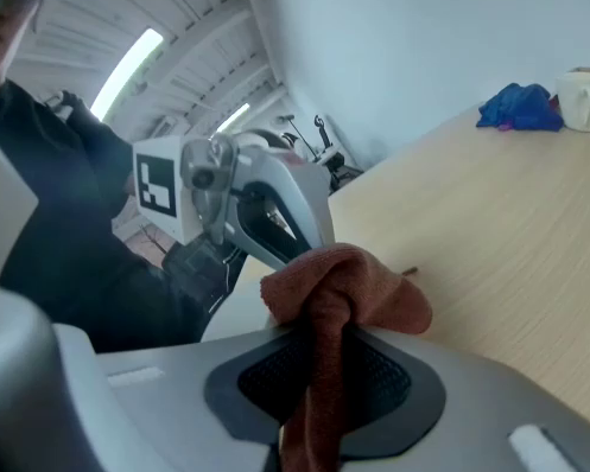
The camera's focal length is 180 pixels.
Q1. What's the range from the camera to point (474, 216)?
(1) 143 millimeters
(2) 82 millimeters
A1. 1

Q2. Is point (273, 350) nearer to the camera than point (360, 126), or the other way round?
(1) point (273, 350)
(2) point (360, 126)
A2. 1

Q3. Checking: how far is point (470, 268) from point (365, 139)?
(1) 2205 millimeters
(2) 1271 millimeters
(3) 732 millimeters
(4) 422 millimeters
A3. 1

Q4. Check if point (470, 268) is closer to camera than point (365, 139).
(1) No
(2) Yes
A4. 2

Q5. Would you say point (319, 206) sits under 73 millimeters away from the camera?
(1) No
(2) Yes
A5. 1

Q6. Distance of point (319, 206) relative to point (273, 350)?
(1) 141 millimeters
(2) 97 millimeters
A6. 2

Q7. Point (308, 224) — depth?
(1) 301 millimeters
(2) 130 millimeters
(3) 459 millimeters
(4) 198 millimeters
A7. 2

